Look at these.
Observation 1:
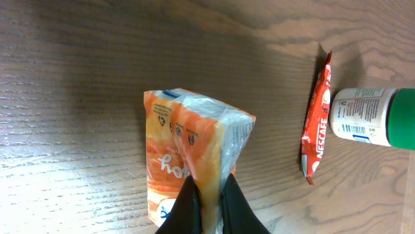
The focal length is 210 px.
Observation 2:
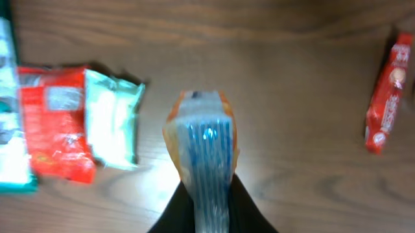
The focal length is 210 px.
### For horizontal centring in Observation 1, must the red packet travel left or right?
Left.

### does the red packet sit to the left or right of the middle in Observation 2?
Right.

